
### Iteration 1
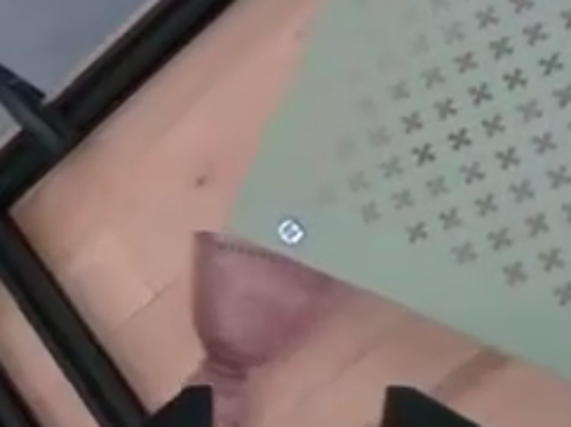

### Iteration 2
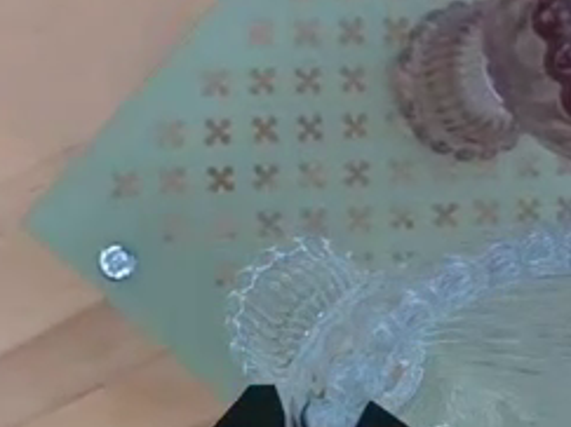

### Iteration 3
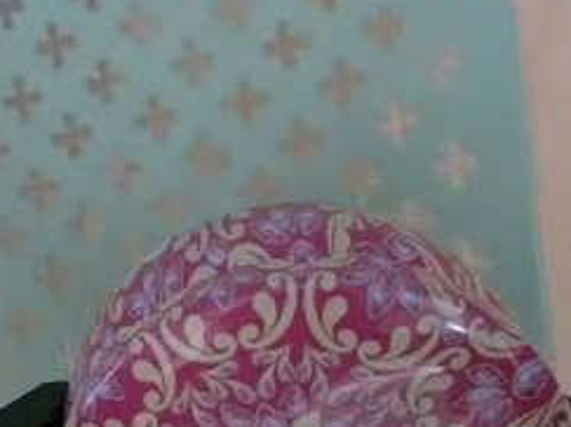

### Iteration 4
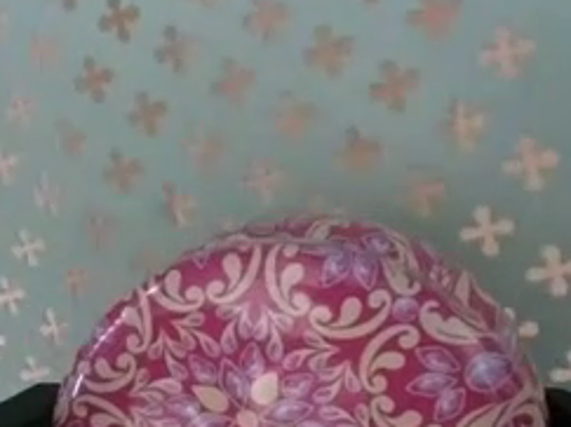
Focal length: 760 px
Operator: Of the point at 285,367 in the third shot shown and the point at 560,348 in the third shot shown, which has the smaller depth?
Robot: the point at 285,367 in the third shot shown
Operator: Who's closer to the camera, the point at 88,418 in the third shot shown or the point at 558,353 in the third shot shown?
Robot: the point at 88,418 in the third shot shown
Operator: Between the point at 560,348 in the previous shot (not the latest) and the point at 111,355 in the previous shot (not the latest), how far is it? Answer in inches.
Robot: 8.7 inches
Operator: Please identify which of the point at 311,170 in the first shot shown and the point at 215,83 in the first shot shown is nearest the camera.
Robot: the point at 311,170 in the first shot shown
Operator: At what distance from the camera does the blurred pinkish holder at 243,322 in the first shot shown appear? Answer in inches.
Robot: 15.7 inches
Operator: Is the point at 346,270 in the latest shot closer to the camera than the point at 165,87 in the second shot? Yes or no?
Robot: yes
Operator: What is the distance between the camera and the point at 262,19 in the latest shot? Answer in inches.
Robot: 5.1 inches
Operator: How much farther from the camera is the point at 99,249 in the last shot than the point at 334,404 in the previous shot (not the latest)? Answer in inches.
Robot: 2.5 inches
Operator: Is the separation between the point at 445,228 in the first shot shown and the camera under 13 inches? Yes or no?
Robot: yes
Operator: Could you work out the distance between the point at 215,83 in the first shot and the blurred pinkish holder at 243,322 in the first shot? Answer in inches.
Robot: 5.2 inches
